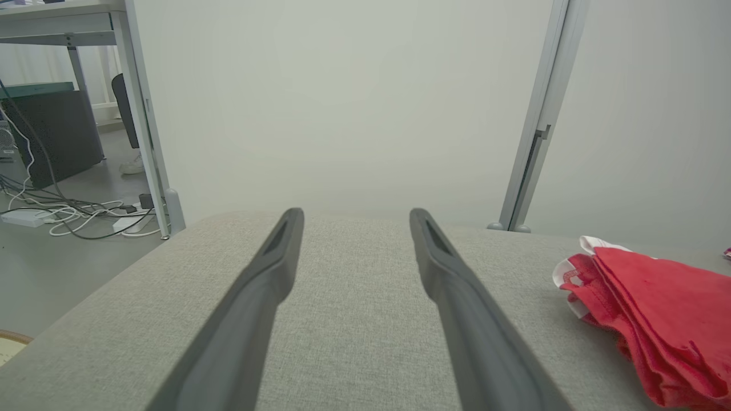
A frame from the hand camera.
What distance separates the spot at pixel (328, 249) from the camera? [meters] Close to 0.383 meters.
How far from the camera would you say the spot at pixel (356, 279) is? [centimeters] Around 32.3 centimeters.
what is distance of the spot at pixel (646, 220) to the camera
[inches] About 27.3 inches.
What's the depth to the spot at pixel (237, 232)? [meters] About 0.429 meters.
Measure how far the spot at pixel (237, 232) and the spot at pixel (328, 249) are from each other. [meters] About 0.156 meters apart.
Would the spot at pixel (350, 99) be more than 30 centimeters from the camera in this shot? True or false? True.
